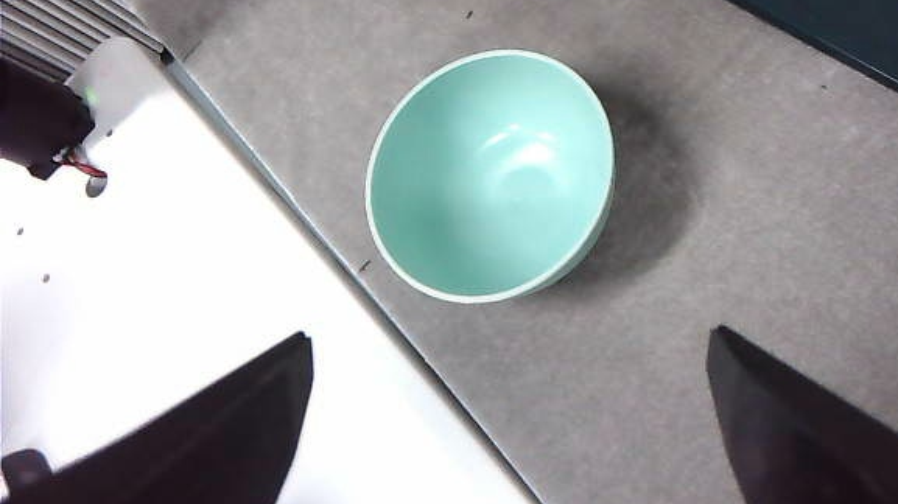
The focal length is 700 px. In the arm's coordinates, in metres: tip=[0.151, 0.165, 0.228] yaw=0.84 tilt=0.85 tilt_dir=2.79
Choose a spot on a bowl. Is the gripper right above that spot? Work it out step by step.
Bowl: at (491, 173)
Going straight down, the gripper lands at: (697, 429)
Gap right in the image ≈ -0.093 m
Gap up in the image ≈ 0.128 m
Image right, in the arm's axes = (cos(yaw), sin(yaw)) = (cos(0.84), sin(0.84)) = (0.667, 0.745)
Image up, in the arm's axes = (-sin(yaw), cos(yaw)) = (-0.745, 0.667)
Move = gap right × image right + gap up × image up = -0.093 × (0.667, 0.745) + 0.128 × (-0.745, 0.667) = (-0.157, 0.016) m
Goal = tip + move = (0.151, 0.165) + (-0.157, 0.016) = (-0.006, 0.181) m
Length of the move = √((-0.157)² + 0.016²) = 0.158 m
Lined up (within 0.02 m)? 0.158 ≥ 0.02, so no
